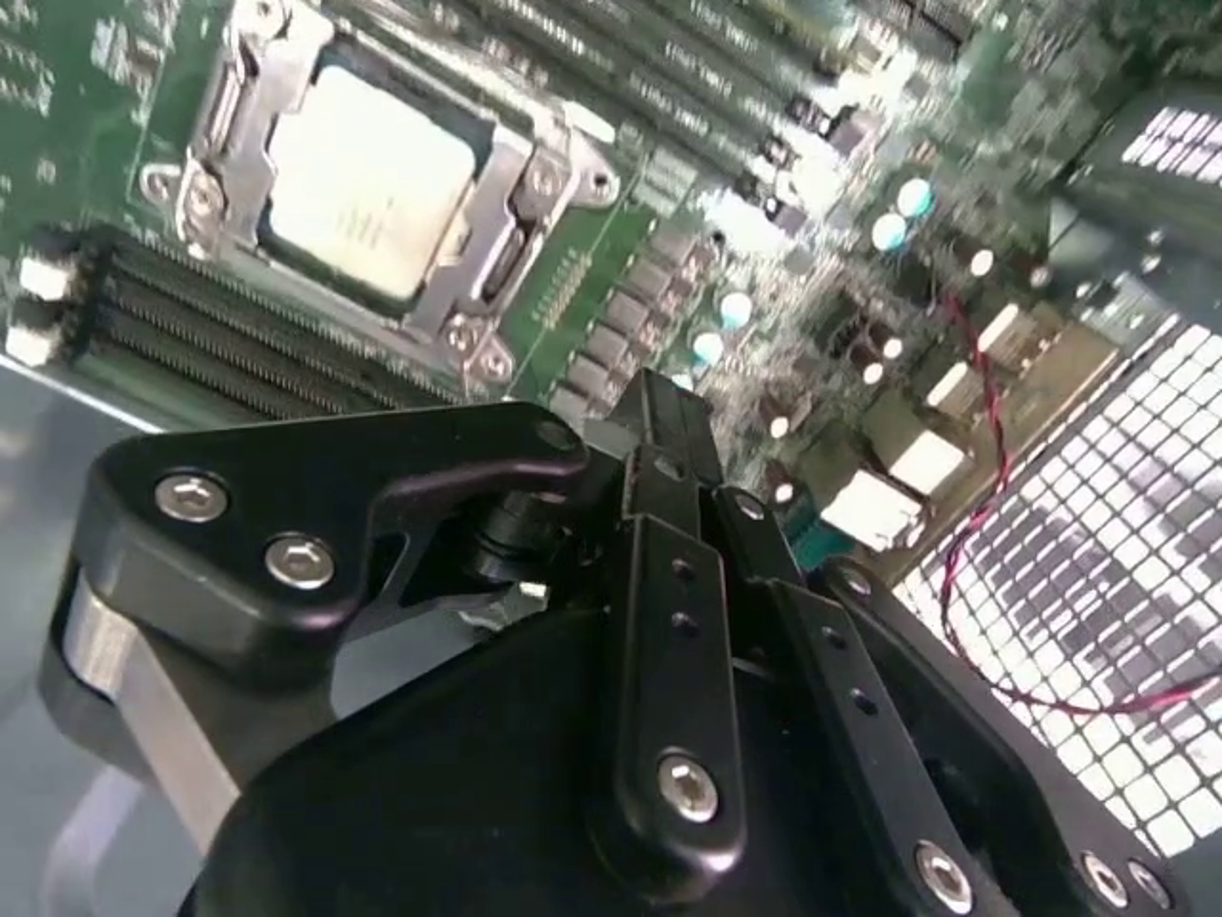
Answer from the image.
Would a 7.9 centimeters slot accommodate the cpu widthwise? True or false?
True
